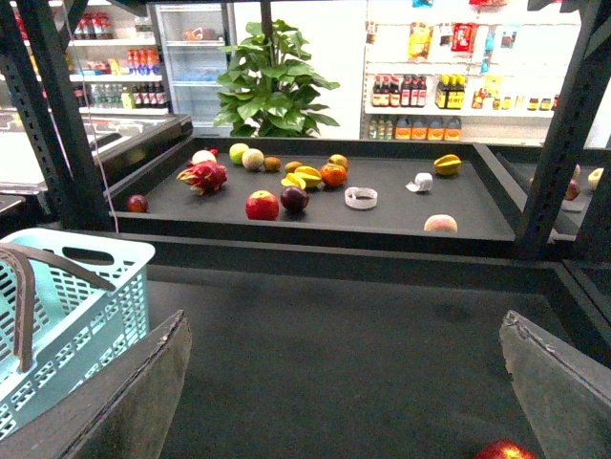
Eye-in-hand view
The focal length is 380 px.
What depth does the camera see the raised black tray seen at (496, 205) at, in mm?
1124mm or so.

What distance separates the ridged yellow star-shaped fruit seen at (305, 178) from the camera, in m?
About 1.268m.

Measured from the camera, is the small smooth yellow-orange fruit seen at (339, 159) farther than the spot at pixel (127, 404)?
Yes.

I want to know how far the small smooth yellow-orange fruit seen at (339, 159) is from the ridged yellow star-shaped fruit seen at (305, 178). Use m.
Roughly 0.167m in a straight line.

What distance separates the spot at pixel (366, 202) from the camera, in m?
Somewhere near 1.159m.

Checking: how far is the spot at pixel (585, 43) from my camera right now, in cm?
Approximately 58.7cm.

